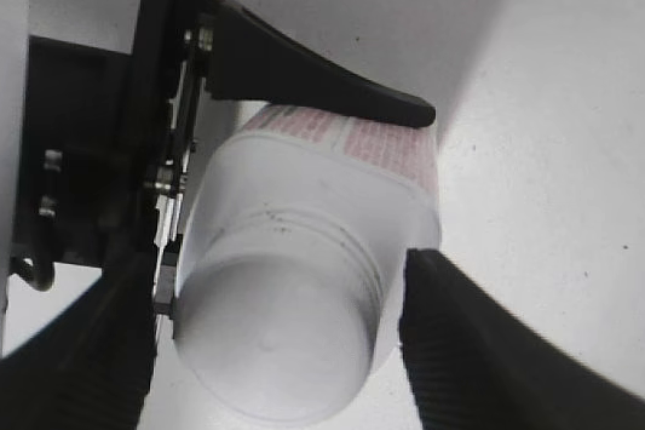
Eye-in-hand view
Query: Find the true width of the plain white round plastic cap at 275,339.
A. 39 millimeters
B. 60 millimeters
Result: A. 39 millimeters
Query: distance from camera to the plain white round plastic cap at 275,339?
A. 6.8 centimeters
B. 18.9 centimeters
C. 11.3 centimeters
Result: C. 11.3 centimeters
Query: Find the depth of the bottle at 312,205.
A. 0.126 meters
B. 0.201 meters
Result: A. 0.126 meters
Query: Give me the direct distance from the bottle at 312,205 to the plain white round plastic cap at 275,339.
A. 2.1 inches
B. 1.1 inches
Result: B. 1.1 inches
